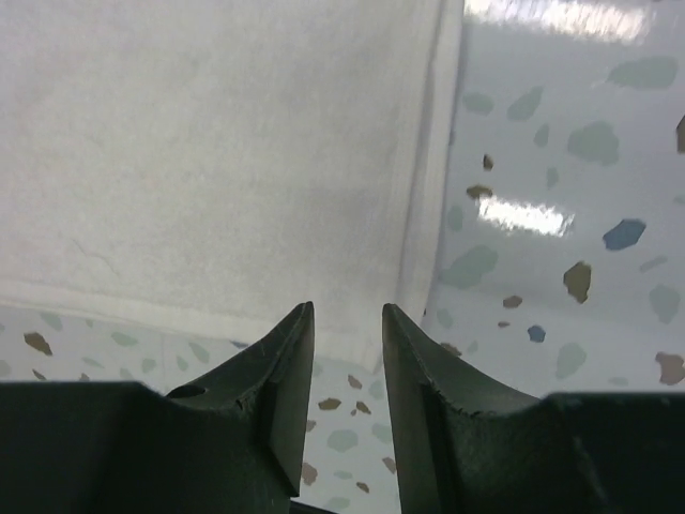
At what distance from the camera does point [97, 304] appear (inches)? 9.4 inches
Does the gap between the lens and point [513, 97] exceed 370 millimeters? No
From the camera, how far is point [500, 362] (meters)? 0.205 meters
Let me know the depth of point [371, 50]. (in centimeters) 15.8 centimeters
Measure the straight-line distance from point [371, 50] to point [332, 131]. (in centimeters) 3.4 centimeters
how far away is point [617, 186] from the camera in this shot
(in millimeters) 162 millimeters
